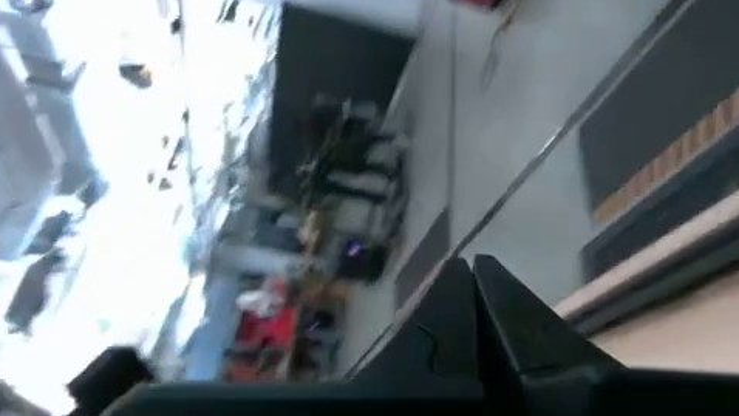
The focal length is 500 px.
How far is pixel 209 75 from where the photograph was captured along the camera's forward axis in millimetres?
3366

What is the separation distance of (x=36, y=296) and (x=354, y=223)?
221.8cm

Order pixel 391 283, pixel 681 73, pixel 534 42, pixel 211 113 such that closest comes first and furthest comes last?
pixel 681 73
pixel 534 42
pixel 391 283
pixel 211 113

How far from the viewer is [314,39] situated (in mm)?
2729

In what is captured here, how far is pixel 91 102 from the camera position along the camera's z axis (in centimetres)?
353.2

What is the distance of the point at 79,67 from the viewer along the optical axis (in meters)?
3.43

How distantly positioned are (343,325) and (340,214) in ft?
2.88

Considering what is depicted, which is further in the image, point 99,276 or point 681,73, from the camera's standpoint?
point 99,276

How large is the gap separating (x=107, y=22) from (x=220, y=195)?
1.32 meters

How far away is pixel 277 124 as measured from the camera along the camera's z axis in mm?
2926

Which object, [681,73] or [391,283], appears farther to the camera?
[391,283]

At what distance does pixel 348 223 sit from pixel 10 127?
2.37 m

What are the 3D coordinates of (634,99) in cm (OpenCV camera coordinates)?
(76.7, -31.3, 137.8)

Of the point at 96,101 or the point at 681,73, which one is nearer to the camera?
the point at 681,73

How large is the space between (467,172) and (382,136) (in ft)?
2.53

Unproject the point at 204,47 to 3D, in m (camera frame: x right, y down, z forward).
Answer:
(-1.062, -1.045, 3.300)

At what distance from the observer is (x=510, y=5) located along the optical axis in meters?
2.22

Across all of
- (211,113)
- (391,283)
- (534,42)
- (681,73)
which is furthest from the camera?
(211,113)

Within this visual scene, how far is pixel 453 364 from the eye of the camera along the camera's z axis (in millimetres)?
63

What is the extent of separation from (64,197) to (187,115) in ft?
3.60

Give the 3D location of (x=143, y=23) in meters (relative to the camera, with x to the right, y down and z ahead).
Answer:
(-1.460, -1.194, 3.313)

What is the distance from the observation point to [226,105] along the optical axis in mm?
3445

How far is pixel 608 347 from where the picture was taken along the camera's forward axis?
0.37 meters
